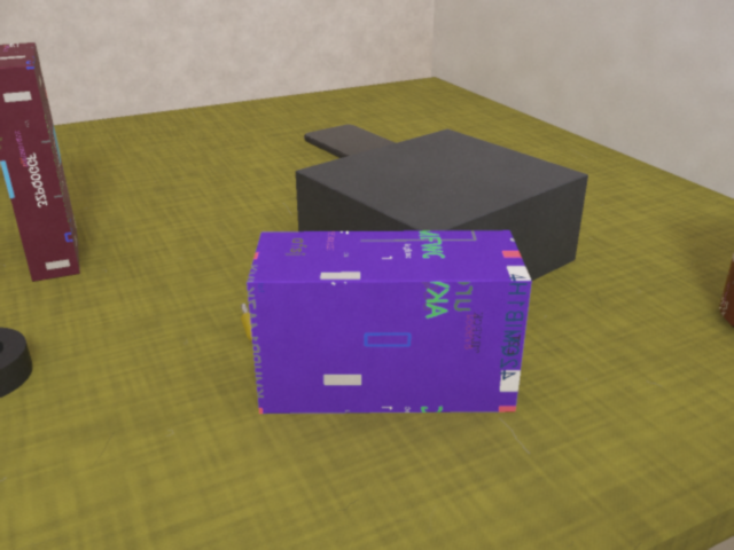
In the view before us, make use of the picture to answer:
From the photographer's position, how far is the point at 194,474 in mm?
379

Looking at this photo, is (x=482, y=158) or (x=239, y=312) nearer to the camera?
(x=239, y=312)

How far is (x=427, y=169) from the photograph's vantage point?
56.5 cm

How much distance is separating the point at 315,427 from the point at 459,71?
0.802 m

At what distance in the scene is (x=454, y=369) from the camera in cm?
40.7

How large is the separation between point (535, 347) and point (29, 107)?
390 mm

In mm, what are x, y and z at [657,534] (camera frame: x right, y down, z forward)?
(140, 125, 343)

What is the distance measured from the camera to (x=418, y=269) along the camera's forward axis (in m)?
0.389

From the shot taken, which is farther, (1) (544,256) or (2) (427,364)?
(1) (544,256)

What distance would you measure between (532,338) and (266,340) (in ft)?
0.638

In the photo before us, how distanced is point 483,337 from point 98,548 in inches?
8.73

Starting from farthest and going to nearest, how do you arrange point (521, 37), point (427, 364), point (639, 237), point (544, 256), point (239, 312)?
point (521, 37) > point (639, 237) > point (544, 256) > point (239, 312) > point (427, 364)

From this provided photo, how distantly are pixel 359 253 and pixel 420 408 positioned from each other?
0.099 metres

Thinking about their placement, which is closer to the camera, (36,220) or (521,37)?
(36,220)

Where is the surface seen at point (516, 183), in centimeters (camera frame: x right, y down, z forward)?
(11.3, -6.9, 53.7)

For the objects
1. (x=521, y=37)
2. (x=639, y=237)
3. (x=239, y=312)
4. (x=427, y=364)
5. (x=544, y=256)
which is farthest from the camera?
(x=521, y=37)

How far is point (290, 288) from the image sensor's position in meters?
0.380

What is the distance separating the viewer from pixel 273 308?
386 millimetres

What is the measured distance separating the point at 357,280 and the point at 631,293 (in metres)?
0.264

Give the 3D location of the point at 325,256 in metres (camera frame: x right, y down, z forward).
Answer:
(-0.024, -0.011, 0.404)

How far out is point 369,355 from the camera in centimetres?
40.2

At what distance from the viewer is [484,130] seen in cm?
90.3

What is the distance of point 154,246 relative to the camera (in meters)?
0.616
